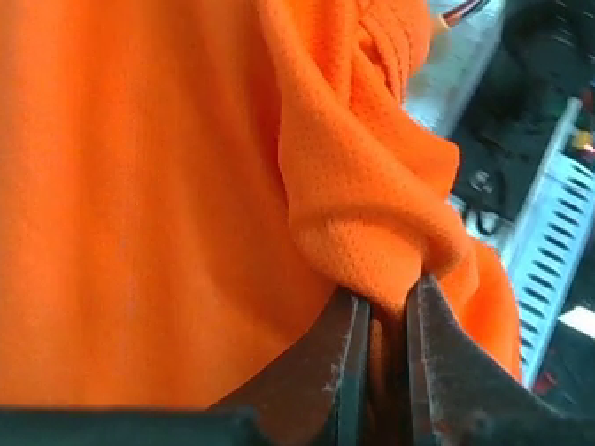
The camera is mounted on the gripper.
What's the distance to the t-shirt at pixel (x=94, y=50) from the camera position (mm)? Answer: 155 mm
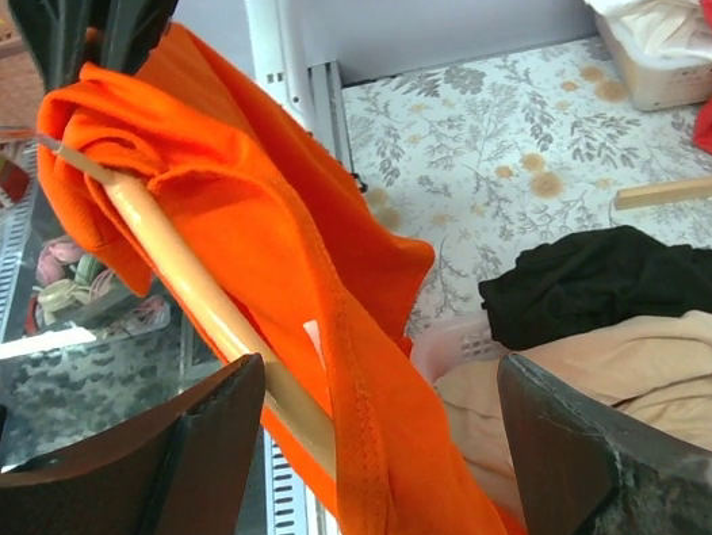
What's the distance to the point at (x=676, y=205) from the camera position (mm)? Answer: 600 mm
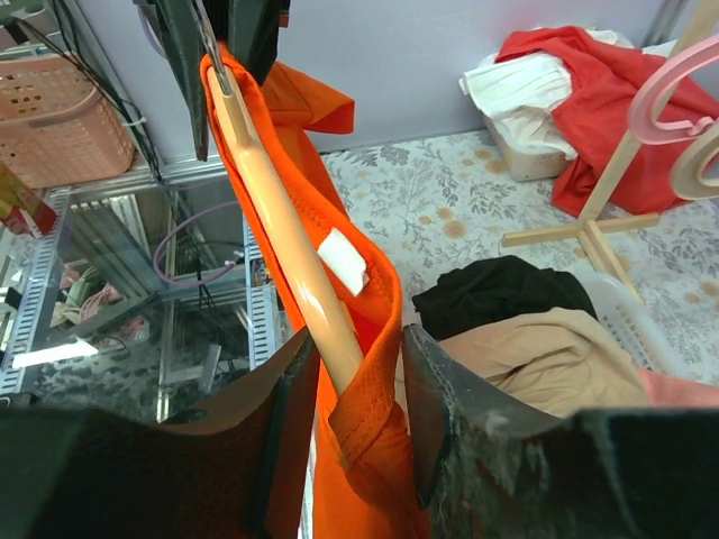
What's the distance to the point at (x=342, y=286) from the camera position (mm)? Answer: 162 mm
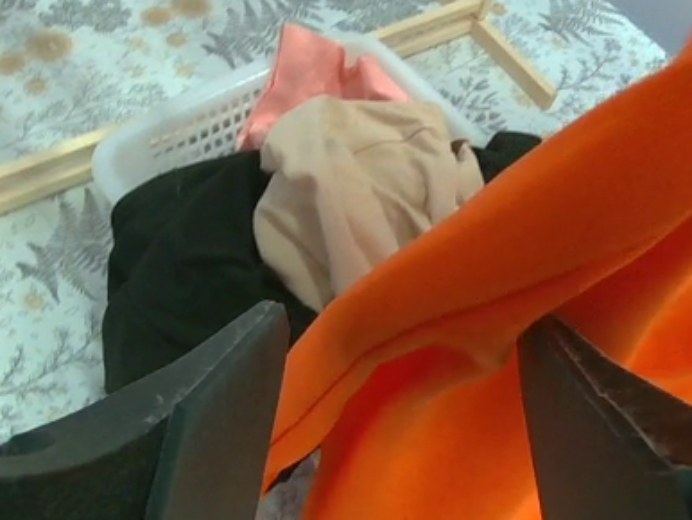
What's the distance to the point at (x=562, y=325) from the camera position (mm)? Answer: 128 mm
